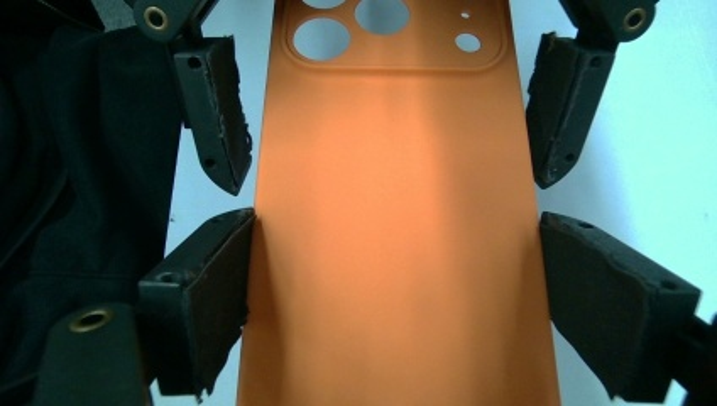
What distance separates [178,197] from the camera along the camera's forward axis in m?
0.18

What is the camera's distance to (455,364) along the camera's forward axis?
0.08m

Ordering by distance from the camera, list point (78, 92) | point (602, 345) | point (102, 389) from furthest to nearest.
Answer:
point (78, 92) → point (602, 345) → point (102, 389)

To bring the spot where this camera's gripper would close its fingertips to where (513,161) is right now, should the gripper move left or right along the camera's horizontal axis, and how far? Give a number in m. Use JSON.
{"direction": "right", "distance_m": 0.029}

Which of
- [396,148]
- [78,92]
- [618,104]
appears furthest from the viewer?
[78,92]

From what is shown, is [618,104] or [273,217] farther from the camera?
[618,104]

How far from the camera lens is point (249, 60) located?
20.7 centimetres

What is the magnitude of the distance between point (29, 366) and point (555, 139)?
0.30 metres

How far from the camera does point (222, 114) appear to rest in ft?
0.34

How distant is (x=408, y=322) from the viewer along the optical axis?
0.08 meters

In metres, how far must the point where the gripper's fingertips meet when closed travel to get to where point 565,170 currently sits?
0.06

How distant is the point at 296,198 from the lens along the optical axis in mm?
86

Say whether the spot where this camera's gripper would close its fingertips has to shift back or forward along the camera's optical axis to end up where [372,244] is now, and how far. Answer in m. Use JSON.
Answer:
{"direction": "back", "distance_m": 0.030}

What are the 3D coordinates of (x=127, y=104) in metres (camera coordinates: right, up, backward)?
(-0.177, 0.076, -0.281)

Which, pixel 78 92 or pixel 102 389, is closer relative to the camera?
pixel 102 389

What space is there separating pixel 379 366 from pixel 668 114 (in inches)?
8.82

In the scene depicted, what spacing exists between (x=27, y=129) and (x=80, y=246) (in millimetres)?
92

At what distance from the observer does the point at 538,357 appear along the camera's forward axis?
0.253 feet

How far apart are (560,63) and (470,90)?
31mm

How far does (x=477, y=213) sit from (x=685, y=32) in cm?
24.0

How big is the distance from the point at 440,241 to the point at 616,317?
0.04 metres

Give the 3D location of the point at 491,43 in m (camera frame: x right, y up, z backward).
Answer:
(0.035, 0.042, -0.097)

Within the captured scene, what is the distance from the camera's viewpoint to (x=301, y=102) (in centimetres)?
9.3

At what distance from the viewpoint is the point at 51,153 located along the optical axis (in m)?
0.25

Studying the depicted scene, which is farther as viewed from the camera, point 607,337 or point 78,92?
point 78,92

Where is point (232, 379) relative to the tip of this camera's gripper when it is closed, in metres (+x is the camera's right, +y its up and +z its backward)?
(-0.060, -0.066, -0.038)

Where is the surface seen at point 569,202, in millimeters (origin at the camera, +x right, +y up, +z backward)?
(105, 0, -182)
